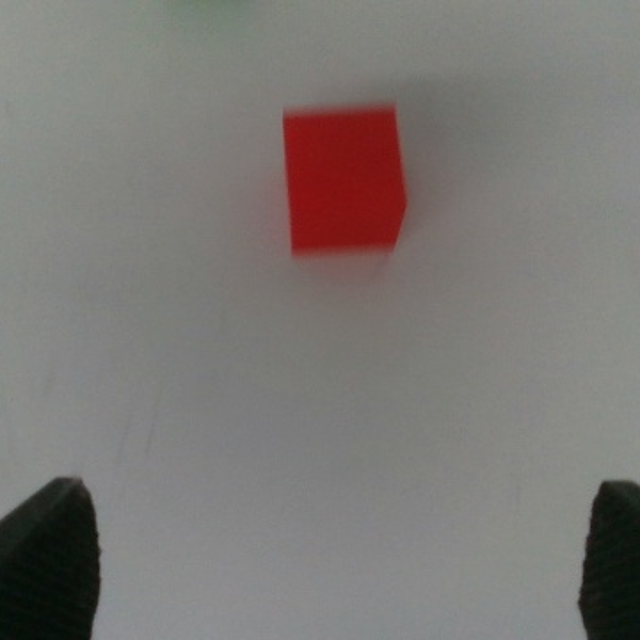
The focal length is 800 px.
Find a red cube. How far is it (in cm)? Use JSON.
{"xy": [344, 178], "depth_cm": 33.7}
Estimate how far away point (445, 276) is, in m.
0.376
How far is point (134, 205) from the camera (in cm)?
39.0
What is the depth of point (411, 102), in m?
0.406
